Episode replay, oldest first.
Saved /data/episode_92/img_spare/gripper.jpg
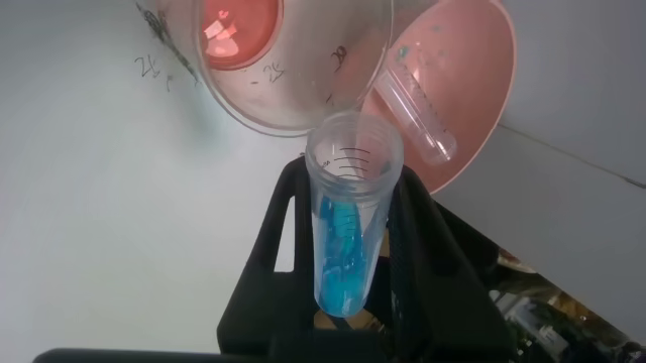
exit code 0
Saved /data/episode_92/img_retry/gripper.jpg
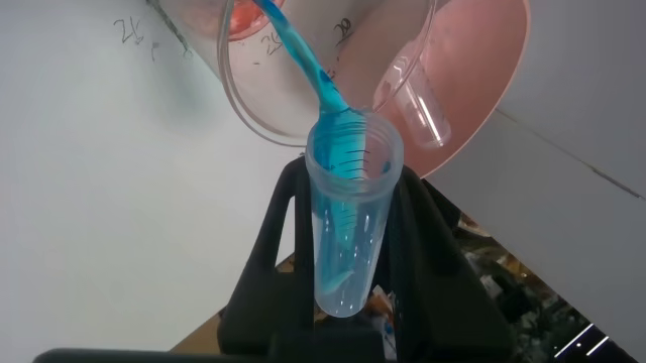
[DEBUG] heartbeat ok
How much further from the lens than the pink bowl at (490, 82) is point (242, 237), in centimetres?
5.8 centimeters.
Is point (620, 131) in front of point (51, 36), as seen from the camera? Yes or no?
No.
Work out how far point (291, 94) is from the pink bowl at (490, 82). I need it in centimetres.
16.0 centimeters.
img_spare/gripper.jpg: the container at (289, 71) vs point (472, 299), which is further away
The container at (289, 71).
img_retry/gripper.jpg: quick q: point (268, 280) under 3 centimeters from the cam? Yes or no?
No.
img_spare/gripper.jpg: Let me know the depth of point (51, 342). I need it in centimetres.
24.8 centimeters.
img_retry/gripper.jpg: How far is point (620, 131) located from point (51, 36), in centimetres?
41.4 centimeters.
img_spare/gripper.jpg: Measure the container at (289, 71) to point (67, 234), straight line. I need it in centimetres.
18.5 centimeters.
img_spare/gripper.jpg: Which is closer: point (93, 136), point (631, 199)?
Point (93, 136).
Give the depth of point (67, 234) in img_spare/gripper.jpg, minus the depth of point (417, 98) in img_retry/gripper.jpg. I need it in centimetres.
-5.6 centimeters.
